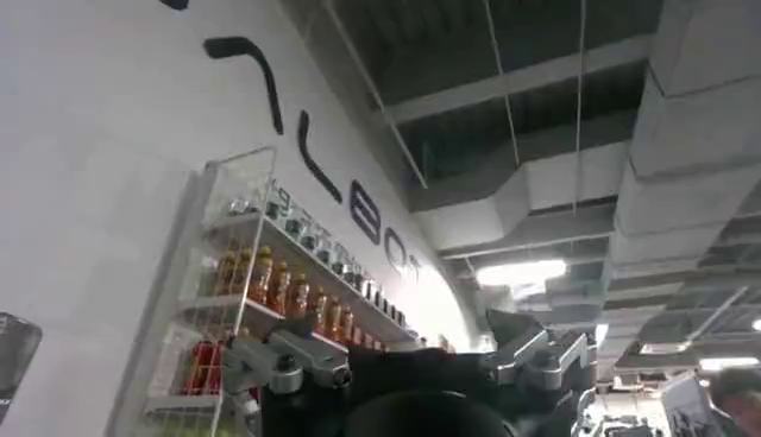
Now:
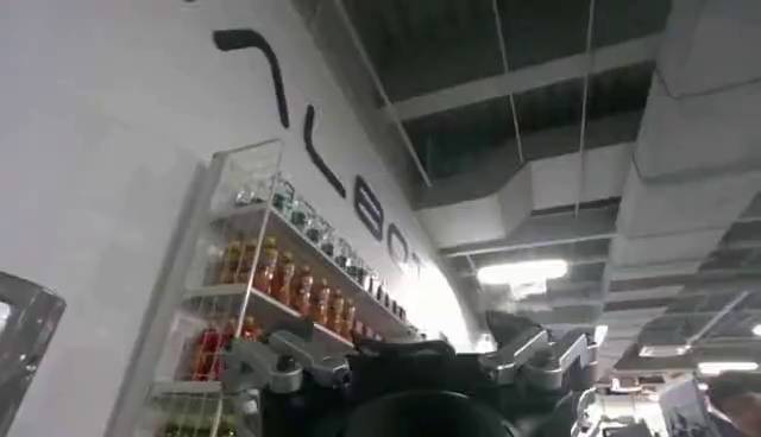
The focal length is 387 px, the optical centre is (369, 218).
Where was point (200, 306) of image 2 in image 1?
[194, 319]
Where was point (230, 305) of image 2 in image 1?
[224, 317]
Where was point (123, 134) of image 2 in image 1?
[113, 147]
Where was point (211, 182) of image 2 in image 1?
[204, 192]
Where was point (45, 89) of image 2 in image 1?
[32, 104]
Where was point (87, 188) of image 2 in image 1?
[77, 202]
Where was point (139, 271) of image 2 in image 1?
[132, 284]
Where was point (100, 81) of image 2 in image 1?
[89, 94]
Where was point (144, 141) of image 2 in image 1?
[135, 153]
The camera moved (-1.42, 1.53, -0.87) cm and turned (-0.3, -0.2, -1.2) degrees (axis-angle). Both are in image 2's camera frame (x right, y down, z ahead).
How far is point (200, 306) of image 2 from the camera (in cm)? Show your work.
Match in image 1: (194, 319)
Lens distortion: small
Corrected for the turn = (194, 319) rotated by (0.3, 0.2, 1.2) degrees = (194, 313)
Disparity in y = 313 - 306 = 7 px, too small to triangulate
Depth by eye ~ 113.5 cm
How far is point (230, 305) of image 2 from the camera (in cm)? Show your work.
Match in image 1: (224, 317)
Lens distortion: small
Corrected for the turn = (224, 317) rotated by (0.3, 0.2, 1.2) degrees = (224, 312)
Disparity in y = 312 - 305 = 7 px, too small to triangulate
Depth by eye ~ 113.0 cm
